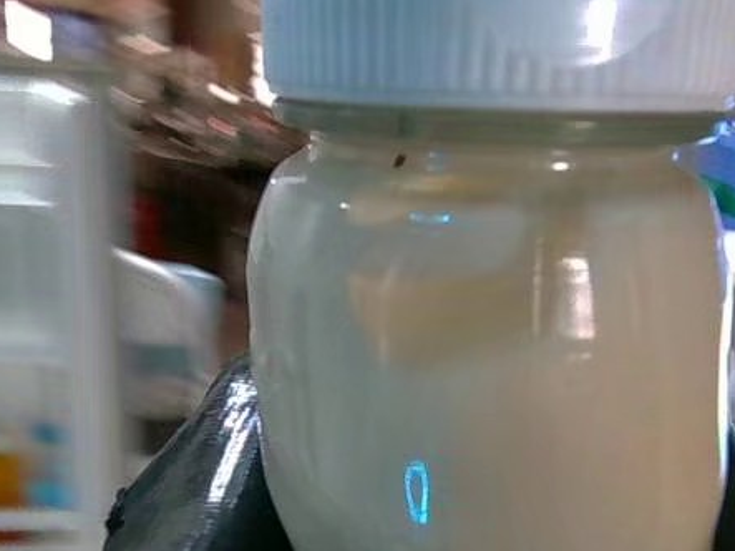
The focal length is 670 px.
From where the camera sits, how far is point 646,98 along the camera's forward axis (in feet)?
0.234

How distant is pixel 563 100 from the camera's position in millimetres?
69

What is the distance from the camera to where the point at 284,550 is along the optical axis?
0.211 ft

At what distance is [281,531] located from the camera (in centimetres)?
6.4

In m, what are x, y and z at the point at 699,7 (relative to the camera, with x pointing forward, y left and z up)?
(0.070, -0.035, 0.028)

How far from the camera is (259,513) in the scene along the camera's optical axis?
0.064 metres

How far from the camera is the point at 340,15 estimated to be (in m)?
0.071

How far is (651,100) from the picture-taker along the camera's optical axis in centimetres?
7.2

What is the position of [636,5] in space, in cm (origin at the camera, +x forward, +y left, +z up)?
(6.7, -2.7, 2.7)

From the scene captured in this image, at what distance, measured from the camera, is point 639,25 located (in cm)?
6.8

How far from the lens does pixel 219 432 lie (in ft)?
0.240
